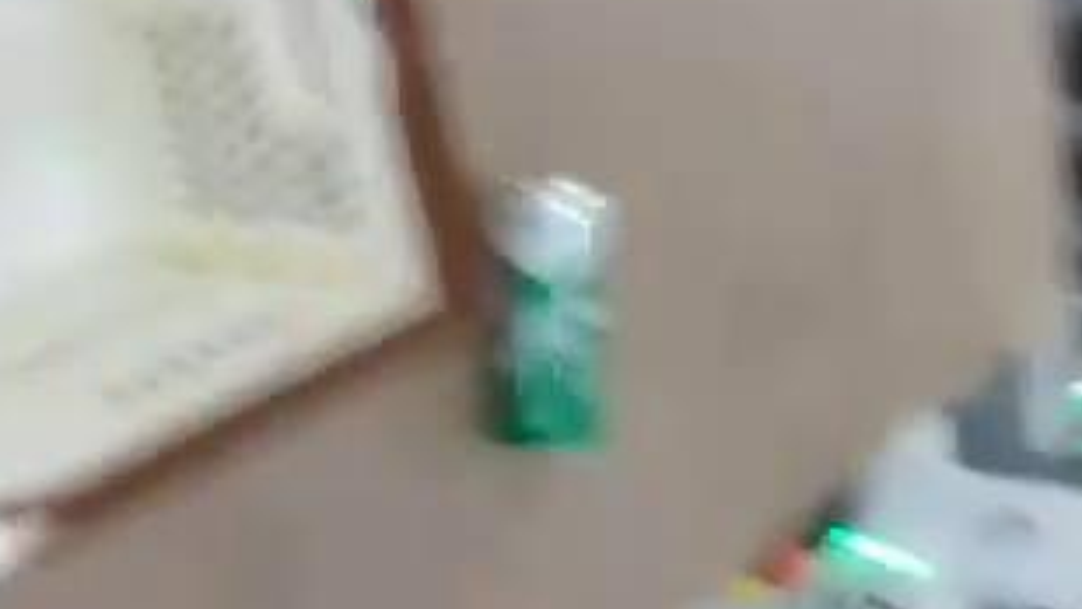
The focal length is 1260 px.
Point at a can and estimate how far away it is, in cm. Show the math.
Position in the image: (555, 222)
Edge pixels: (545, 444), (559, 175)
Span in the image = √((559 - 545)² + (444 - 175)²) = 269 px
Real span ≈ 13.5 cm
Depth = focal length × real span / span in the image = 1260 × 13.5 / 269 = 63.2 cm
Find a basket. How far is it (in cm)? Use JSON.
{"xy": [127, 211], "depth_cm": 48.3}
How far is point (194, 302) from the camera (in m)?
0.407
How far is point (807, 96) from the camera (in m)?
0.796
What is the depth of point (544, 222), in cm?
60.3
